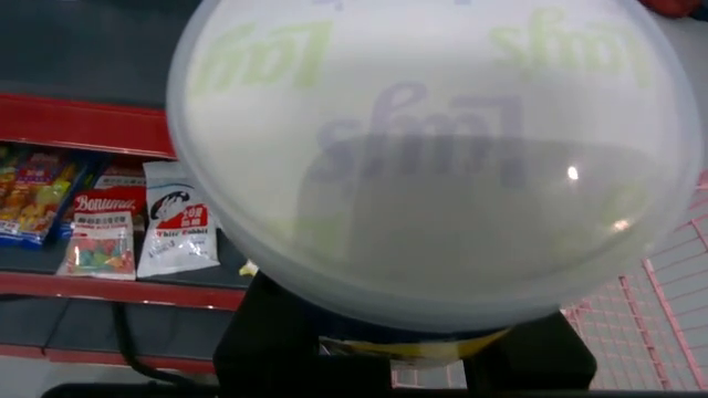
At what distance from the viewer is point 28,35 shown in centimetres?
33.5

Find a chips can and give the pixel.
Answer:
[431, 144]

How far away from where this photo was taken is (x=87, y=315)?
3.209 feet

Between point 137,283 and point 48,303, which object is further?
point 48,303

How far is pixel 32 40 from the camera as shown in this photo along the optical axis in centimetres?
33.2

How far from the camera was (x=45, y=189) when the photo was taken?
67.8 centimetres

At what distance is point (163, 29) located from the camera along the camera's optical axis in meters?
0.36

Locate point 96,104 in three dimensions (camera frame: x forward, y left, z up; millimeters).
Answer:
(292, 206, 76)

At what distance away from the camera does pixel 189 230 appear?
2.165 ft

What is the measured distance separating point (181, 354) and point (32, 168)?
1.825 feet

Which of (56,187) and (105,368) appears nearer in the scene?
(56,187)

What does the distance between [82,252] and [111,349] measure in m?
0.45

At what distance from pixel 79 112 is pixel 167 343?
33.59 inches

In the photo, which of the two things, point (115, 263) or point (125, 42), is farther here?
point (115, 263)

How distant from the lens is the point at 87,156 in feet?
2.41

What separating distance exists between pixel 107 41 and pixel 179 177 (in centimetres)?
39.3

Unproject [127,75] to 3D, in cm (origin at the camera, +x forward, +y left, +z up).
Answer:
(31.2, 19.3, 10.6)

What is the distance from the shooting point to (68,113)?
29.3 centimetres
